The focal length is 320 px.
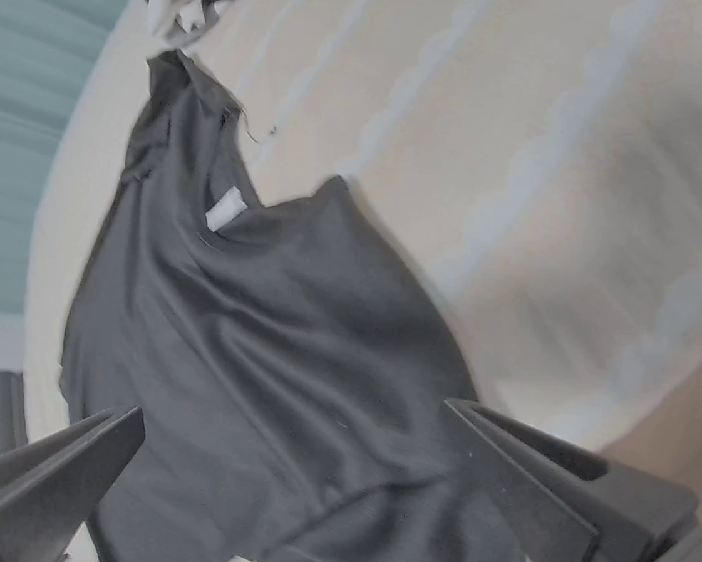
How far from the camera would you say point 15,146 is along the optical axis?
98.5cm

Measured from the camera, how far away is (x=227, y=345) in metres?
0.187

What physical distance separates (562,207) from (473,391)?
0.258 feet

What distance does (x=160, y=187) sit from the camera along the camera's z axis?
0.273 metres

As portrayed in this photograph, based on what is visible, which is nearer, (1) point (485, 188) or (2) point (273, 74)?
(1) point (485, 188)

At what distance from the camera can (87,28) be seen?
2.781 feet

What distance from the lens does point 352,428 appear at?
0.470 feet

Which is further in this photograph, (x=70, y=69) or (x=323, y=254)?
(x=70, y=69)

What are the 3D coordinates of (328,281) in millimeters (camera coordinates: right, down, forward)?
(-11, 0, 164)

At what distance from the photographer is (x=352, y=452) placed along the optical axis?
143 mm

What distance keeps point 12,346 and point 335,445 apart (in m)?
2.870

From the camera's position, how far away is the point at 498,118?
13.1 cm

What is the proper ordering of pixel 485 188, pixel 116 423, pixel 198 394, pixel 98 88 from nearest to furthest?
1. pixel 116 423
2. pixel 485 188
3. pixel 198 394
4. pixel 98 88

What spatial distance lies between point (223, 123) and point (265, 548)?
30.4 cm

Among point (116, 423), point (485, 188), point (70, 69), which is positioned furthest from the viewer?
point (70, 69)

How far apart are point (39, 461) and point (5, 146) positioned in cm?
198.4

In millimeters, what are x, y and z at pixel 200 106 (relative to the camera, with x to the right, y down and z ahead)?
(-137, -164, 255)

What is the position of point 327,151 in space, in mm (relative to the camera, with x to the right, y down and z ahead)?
(-12, -74, 180)

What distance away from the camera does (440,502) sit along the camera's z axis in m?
0.119

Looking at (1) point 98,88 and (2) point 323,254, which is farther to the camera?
(1) point 98,88

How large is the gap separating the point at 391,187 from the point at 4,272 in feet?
8.653

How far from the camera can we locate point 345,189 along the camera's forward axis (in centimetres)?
16.6

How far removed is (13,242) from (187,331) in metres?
2.289
